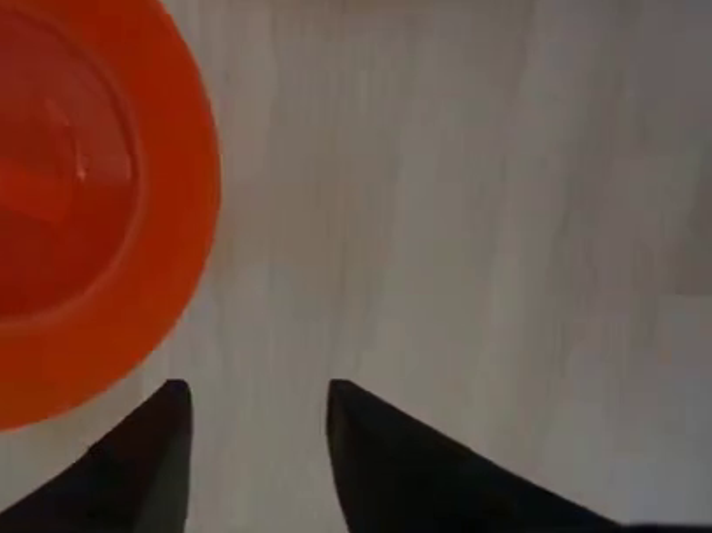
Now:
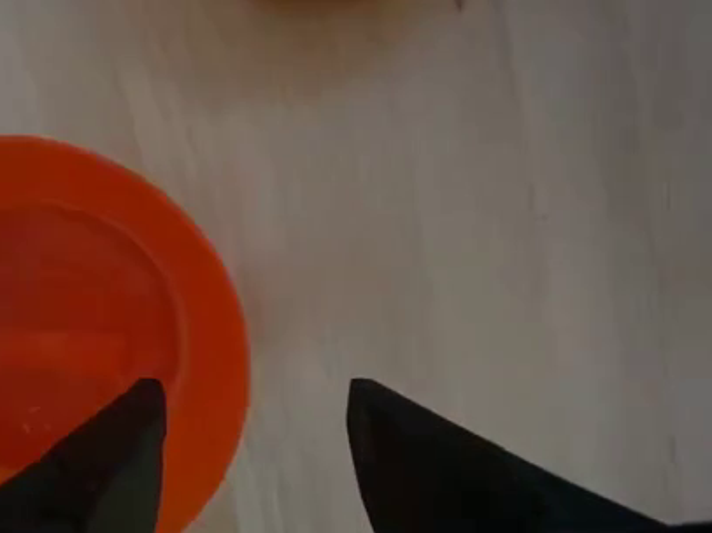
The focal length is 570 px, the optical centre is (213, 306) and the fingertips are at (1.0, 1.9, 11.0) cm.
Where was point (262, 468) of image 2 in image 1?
[179, 366]
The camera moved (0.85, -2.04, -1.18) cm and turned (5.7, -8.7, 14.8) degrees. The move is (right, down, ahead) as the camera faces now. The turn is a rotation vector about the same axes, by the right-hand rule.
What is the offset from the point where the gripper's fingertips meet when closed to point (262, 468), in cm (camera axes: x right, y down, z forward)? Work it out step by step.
In image 1: (179, 366)
Lens distortion: small
With the camera's turn undone = (179, 366) rotated by (-5.7, 8.7, -14.8) degrees = (289, 420)
Shift in y = 420 - 468 = -48 px
Pixels from centre = 420 - 306 = 114 px
Depth = (focal length × move down - pixels from centre × move ahead) / shift = (570 × (-2.04) - 114 × (-1.18)) / (-48) = (-1162.8 - (-134.52)) / (-48) = -1028.28 / (-48) = 21.4 cm
Right of the camera = (x - centre x) × depth / focal length = (262 - 213) × 21.4 / 570 = 1.8 cm
Down from the camera = (y - centre y) × depth / focal length = (468 - 306) × 21.4 / 570 = 6.1 cm
From the fingertips = (right, down, depth) - fingertips = (1.8, 6.1, 21.4) - (1.0, 1.9, 11.0) = (0.8, 4.2, 10.4) cm
Between the fingers? no
